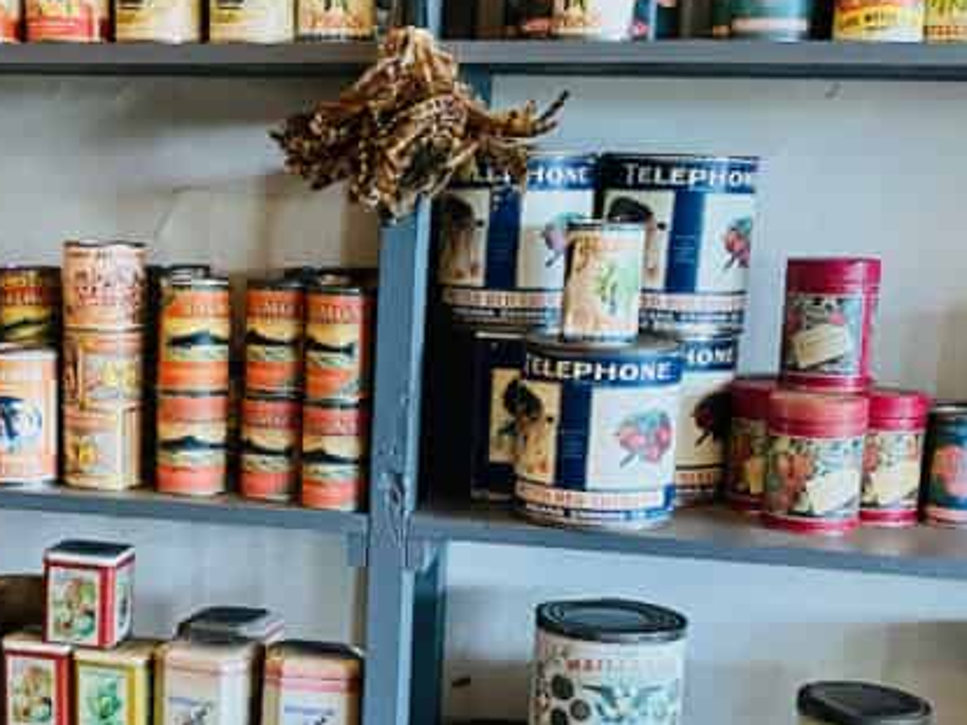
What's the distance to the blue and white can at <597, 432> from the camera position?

2.42 m

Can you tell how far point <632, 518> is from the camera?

2.45 m

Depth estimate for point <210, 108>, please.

2.84 m

